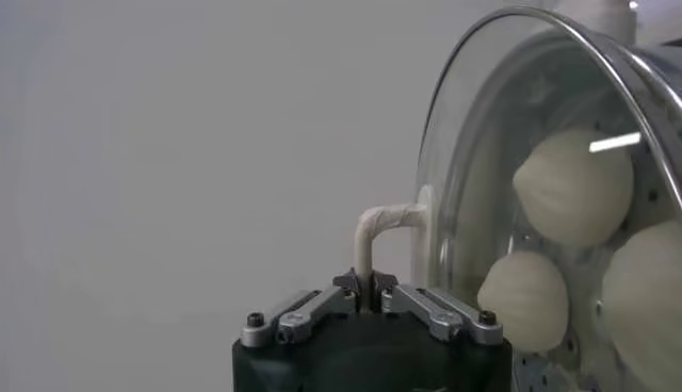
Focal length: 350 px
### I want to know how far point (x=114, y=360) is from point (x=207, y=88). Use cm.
44.3 cm

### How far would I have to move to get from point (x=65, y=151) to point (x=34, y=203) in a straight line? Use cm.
9.4 cm

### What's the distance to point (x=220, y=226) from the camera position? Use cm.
54.2 cm

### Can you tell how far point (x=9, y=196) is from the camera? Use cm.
54.8 cm

